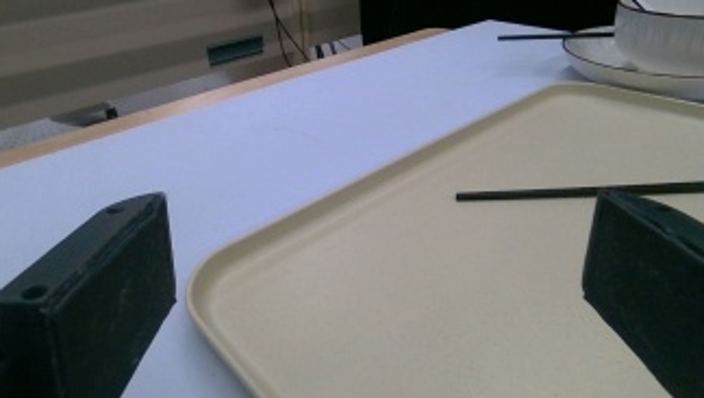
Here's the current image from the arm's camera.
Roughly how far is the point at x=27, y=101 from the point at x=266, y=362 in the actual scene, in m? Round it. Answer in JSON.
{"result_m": 1.34}

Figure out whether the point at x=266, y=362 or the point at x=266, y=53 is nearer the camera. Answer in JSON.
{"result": "point at x=266, y=362"}

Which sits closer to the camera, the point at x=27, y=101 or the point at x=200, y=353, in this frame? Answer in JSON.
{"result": "point at x=200, y=353"}

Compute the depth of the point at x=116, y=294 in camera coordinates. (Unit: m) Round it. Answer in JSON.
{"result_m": 0.07}

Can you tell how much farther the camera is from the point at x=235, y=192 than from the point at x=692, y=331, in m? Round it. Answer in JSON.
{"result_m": 0.23}

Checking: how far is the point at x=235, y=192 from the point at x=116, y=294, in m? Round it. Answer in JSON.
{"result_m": 0.24}

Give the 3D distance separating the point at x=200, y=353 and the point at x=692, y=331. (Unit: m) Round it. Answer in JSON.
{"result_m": 0.17}

